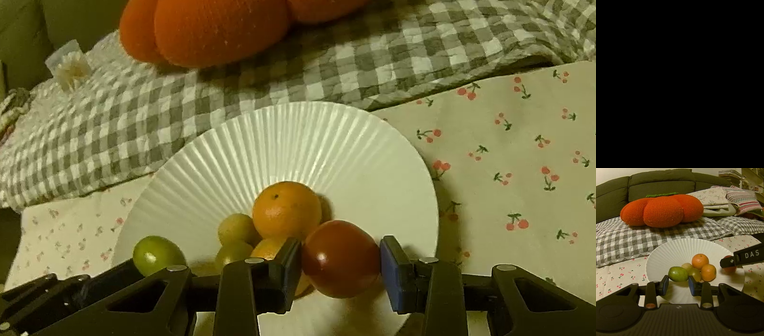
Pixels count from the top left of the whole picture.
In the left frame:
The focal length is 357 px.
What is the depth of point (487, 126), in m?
0.235
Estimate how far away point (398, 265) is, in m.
0.104
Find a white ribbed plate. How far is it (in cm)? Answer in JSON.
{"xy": [293, 140], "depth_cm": 24.8}
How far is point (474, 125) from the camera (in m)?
0.239
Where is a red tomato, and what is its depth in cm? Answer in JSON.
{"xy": [341, 261], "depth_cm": 12.8}
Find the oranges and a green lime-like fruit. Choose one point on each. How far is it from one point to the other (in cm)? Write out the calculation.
Oranges: pixel (286, 209), depth ~ 19.8 cm
Green lime-like fruit: pixel (157, 255), depth ~ 15.3 cm
Gap across the image ~ 6.1 cm
Depth gap = 19.8 - 15.3 = 4.5 cm
Straight-line distance = sqrt(gap across the image**2 + depth gap**2) = sqrt(6.1**2 + 4.5**2) = 7.6 cm
